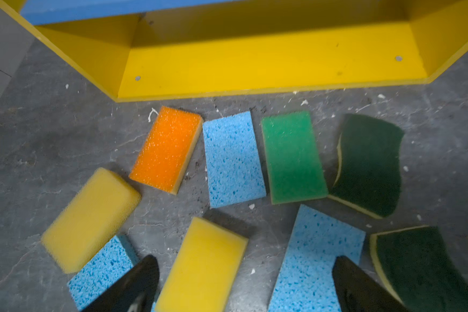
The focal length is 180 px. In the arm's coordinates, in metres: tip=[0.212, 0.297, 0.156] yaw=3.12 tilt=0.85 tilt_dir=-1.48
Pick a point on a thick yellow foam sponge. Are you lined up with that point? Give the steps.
Thick yellow foam sponge: pixel (88, 223)
Going straight down, the gripper lands at: (259, 247)
Offset right in the picture ≈ -0.222 m
Offset up in the picture ≈ 0.028 m
Picture right, in the arm's axes = (cos(yaw), sin(yaw)) = (cos(3.12), sin(3.12)) = (-1.000, 0.022)
Picture up, in the arm's axes = (-sin(yaw), cos(yaw)) = (-0.022, -1.000)
Move = offset right × picture right + offset up × picture up = -0.222 × (-1.000, 0.022) + 0.028 × (-0.022, -1.000) = (0.221, -0.033) m
Goal = tip + move = (0.212, 0.297) + (0.221, -0.033) = (0.433, 0.264) m
Distance to move = √(0.221² + (-0.033)²) = 0.223 m
Lined up (within 0.02 m)? 0.223 ≥ 0.02, so no
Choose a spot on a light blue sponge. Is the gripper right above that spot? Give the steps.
Light blue sponge: pixel (235, 175)
Going straight down, the gripper lands at: (259, 247)
Offset right in the picture ≈ -0.029 m
Offset up in the picture ≈ 0.084 m
Picture right, in the arm's axes = (cos(yaw), sin(yaw)) = (cos(3.12), sin(3.12)) = (-1.000, 0.022)
Picture up, in the arm's axes = (-sin(yaw), cos(yaw)) = (-0.022, -1.000)
Move = offset right × picture right + offset up × picture up = -0.029 × (-1.000, 0.022) + 0.084 × (-0.022, -1.000) = (0.027, -0.085) m
Goal = tip + move = (0.212, 0.297) + (0.027, -0.085) = (0.239, 0.212) m
Distance to move = √(0.027² + (-0.085)²) = 0.089 m
Lined up (within 0.02 m)? 0.089 ≥ 0.02, so no
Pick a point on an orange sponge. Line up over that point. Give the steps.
Orange sponge: pixel (165, 155)
Going straight down, the gripper lands at: (259, 247)
Offset right in the picture ≈ -0.130 m
Offset up in the picture ≈ 0.115 m
Picture right, in the arm's axes = (cos(yaw), sin(yaw)) = (cos(3.12), sin(3.12)) = (-1.000, 0.022)
Picture up, in the arm's axes = (-sin(yaw), cos(yaw)) = (-0.022, -1.000)
Move = offset right × picture right + offset up × picture up = -0.130 × (-1.000, 0.022) + 0.115 × (-0.022, -1.000) = (0.127, -0.118) m
Goal = tip + move = (0.212, 0.297) + (0.127, -0.118) = (0.339, 0.179) m
Distance to move = √(0.127² + (-0.118)²) = 0.173 m
Already lined up (within 0.02 m)? 0.173 ≥ 0.02, so no
